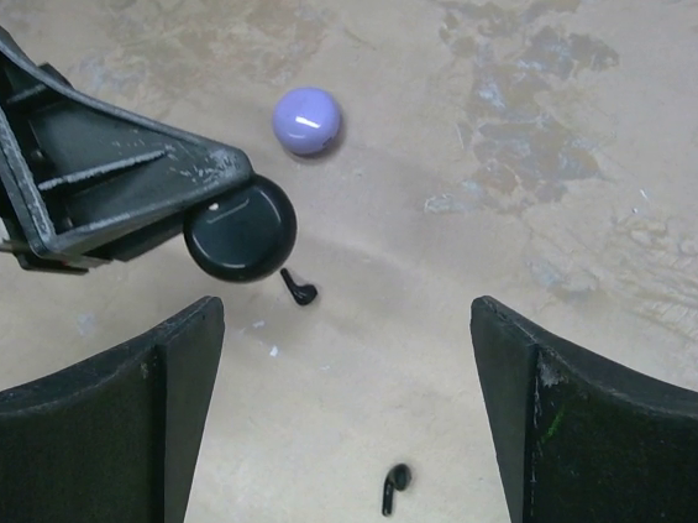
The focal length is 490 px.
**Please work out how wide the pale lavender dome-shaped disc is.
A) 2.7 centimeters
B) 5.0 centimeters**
B

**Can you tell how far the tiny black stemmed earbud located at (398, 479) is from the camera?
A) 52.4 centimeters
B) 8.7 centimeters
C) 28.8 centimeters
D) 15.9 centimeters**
C

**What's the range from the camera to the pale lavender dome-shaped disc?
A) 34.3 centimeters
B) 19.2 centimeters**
A

